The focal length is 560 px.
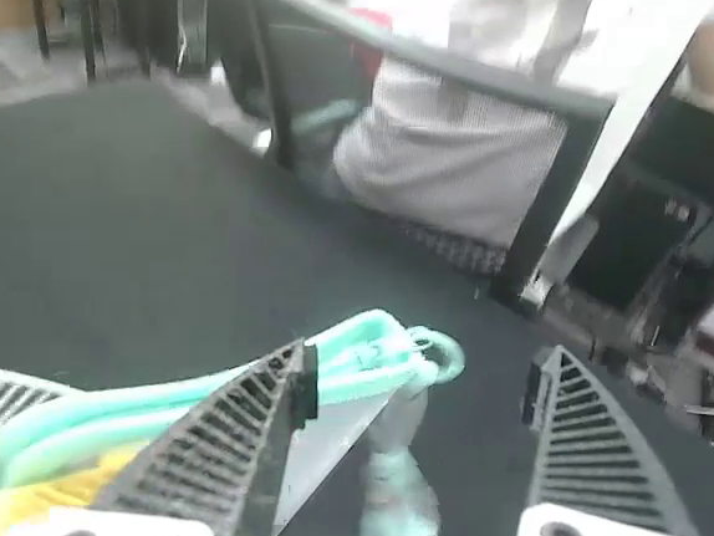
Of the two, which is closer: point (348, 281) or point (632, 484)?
point (632, 484)

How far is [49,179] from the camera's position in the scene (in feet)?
1.606

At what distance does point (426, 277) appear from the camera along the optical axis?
1.571 ft

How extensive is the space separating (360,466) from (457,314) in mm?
156

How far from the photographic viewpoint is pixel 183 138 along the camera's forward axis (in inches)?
22.02

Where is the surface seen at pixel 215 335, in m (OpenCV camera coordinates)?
(-0.101, 0.048, 0.406)

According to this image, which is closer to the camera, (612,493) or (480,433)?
(612,493)

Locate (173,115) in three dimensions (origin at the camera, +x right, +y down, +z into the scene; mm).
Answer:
(-188, -157, 584)

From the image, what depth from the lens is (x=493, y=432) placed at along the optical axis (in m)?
0.387

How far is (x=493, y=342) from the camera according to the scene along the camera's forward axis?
1.449ft

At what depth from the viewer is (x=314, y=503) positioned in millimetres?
333

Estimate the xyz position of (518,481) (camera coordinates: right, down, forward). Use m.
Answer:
(0.105, 0.140, 0.364)

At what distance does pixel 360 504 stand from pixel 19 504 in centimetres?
24.1

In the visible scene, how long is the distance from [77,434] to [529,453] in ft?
1.041

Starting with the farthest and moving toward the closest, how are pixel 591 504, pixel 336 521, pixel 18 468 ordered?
1. pixel 336 521
2. pixel 18 468
3. pixel 591 504

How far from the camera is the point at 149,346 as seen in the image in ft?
1.284

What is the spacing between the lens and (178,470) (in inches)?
3.26

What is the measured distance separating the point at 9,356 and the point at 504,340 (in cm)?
34.9

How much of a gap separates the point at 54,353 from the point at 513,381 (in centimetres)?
32.0

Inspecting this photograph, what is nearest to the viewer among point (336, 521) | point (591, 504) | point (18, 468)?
point (591, 504)

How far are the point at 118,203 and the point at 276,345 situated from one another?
7.68 inches

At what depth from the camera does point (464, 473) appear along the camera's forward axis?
0.362 metres
